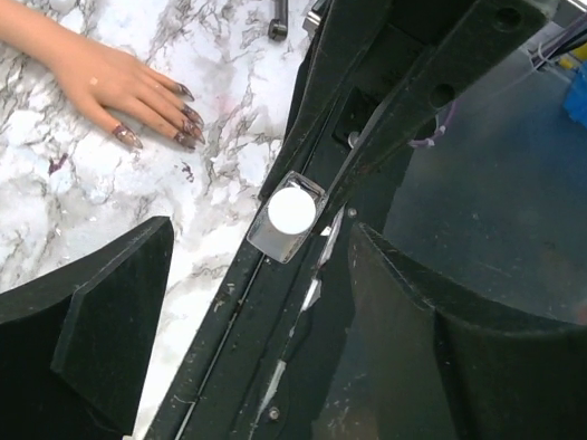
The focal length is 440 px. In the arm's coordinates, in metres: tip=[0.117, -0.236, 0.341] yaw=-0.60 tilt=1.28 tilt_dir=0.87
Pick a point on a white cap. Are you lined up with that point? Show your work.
White cap: pixel (290, 207)
Spot straight below the gripper: (162, 313)
Offset right in the picture ≈ 0.013 m
Offset up in the picture ≈ 0.013 m
Picture right, in the arm's axes = (cos(yaw), sin(yaw)) = (cos(-0.60), sin(-0.60)) = (0.825, -0.565)
Picture up, in the arm's axes = (-sin(yaw), cos(yaw)) = (0.565, 0.825)
Move = offset right × picture right + offset up × picture up = 0.013 × (0.825, -0.565) + 0.013 × (0.565, 0.825) = (0.018, 0.003) m
Target = tip + move = (0.117, -0.236) + (0.018, 0.003) = (0.135, -0.233) m
Distance to move = √(0.018² + 0.003²) = 0.018 m
Lined up (within 0.02 m)? 0.018 < 0.02, so yes
